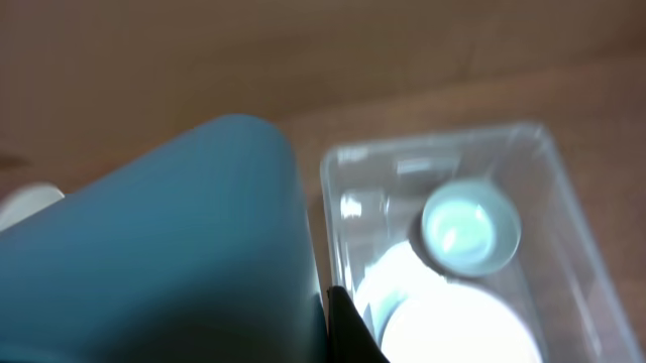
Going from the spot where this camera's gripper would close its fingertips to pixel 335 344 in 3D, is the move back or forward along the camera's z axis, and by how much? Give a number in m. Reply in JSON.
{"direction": "back", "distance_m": 0.032}

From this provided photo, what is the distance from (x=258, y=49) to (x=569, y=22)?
18.71 inches

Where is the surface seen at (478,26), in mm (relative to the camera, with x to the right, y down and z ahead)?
(231, -233, 485)

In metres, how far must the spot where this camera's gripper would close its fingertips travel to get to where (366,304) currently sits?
0.398

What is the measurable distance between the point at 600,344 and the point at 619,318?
0.133ft

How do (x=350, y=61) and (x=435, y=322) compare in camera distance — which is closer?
(x=435, y=322)

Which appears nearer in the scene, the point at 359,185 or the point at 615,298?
the point at 615,298

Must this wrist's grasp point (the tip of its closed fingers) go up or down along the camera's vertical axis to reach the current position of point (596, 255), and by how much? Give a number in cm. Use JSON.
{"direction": "down", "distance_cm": 4.2}

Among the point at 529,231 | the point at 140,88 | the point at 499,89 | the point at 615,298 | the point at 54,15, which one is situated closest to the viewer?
the point at 615,298

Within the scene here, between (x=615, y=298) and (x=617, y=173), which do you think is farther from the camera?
(x=617, y=173)

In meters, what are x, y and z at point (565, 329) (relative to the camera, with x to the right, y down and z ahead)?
(0.316, 0.192, 0.424)

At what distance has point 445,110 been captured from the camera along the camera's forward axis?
0.579 metres

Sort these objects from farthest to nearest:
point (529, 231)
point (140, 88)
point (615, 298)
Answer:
point (140, 88) > point (529, 231) > point (615, 298)

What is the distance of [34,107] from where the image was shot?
0.497 meters

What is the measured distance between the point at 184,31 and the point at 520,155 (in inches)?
18.27

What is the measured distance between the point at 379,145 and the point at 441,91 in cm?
26.3

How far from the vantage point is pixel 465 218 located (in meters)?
0.470

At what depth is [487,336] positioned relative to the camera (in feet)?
1.348

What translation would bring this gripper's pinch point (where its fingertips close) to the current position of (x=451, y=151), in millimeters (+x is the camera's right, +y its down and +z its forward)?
(165, -74, 324)

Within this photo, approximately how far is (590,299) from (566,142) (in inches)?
11.52

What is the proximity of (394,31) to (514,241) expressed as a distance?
33.0cm

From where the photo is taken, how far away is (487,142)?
0.410 metres

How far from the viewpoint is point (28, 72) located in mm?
439

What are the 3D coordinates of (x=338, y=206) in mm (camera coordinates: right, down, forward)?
(23, 36, 514)

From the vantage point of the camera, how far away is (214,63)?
471mm

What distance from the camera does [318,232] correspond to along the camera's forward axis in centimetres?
51.2

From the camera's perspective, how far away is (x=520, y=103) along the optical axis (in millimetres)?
569
